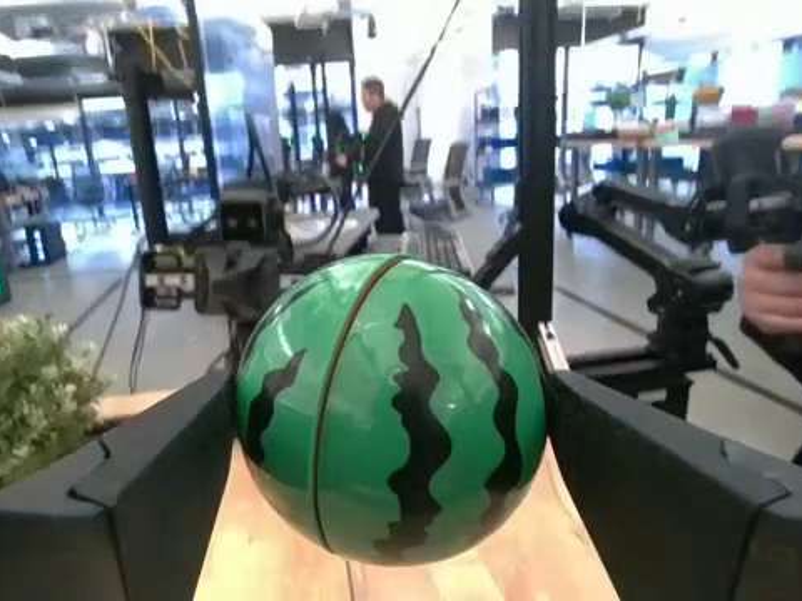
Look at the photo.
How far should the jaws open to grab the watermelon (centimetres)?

5.6

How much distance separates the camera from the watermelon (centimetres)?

8.6

